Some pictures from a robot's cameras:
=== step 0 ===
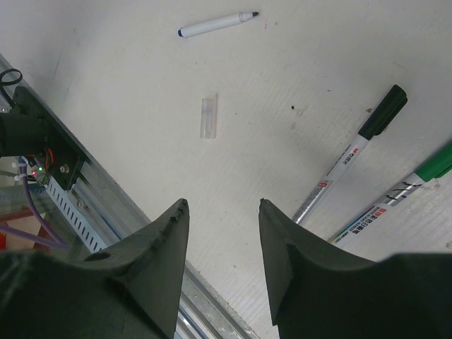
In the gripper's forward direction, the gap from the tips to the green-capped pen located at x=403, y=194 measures 1.2 inches.
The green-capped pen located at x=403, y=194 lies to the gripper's right.
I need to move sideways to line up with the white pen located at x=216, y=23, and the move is 0.4 inches to the left.
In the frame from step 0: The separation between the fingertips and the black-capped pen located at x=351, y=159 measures 4.7 inches.
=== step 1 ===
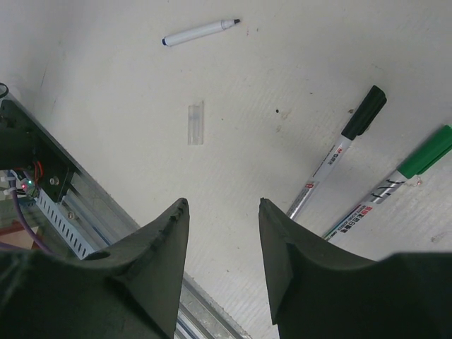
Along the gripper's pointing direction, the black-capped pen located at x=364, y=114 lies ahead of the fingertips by 3.2 inches.
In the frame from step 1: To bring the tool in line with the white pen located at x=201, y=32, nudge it left.
